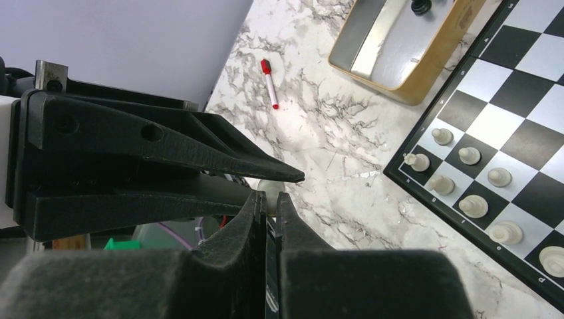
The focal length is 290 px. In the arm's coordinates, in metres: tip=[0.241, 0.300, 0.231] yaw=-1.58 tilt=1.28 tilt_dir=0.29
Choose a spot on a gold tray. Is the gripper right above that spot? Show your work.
Gold tray: at (426, 73)
Going straight down, the gripper lands at: (430, 219)
Error right in the picture ≈ 0.030 m
Error up in the picture ≈ 0.142 m
Picture right, in the arm's axes = (cos(yaw), sin(yaw)) = (cos(-1.58), sin(-1.58)) = (-0.009, -1.000)
Picture up, in the arm's axes = (-sin(yaw), cos(yaw)) = (1.000, -0.009)
Move = error right * picture right + error up * picture up = 0.030 * (-0.009, -1.000) + 0.142 * (1.000, -0.009) = (0.142, -0.031) m
New position = tip + move = (0.241, 0.300) + (0.142, -0.031) = (0.383, 0.269) m
Distance to move = sqrt(0.142^2 + (-0.031)^2) = 0.145 m
Lined up (within 0.02 m)? 0.145 >= 0.02, so no
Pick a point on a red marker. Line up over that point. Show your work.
Red marker: at (269, 84)
Going straight down, the gripper lands at: (430, 219)
Error right in the picture ≈ -0.229 m
Error up in the picture ≈ 0.252 m
Picture right, in the arm's axes = (cos(yaw), sin(yaw)) = (cos(-1.58), sin(-1.58)) = (-0.009, -1.000)
Picture up, in the arm's axes = (-sin(yaw), cos(yaw)) = (1.000, -0.009)
Move = error right * picture right + error up * picture up = -0.229 * (-0.009, -1.000) + 0.252 * (1.000, -0.009) = (0.254, 0.227) m
New position = tip + move = (0.241, 0.300) + (0.254, 0.227) = (0.495, 0.527) m
Distance to move = sqrt(0.254^2 + 0.227^2) = 0.341 m
Lined up to begin with (within 0.02 m)? 0.341 >= 0.02, so no
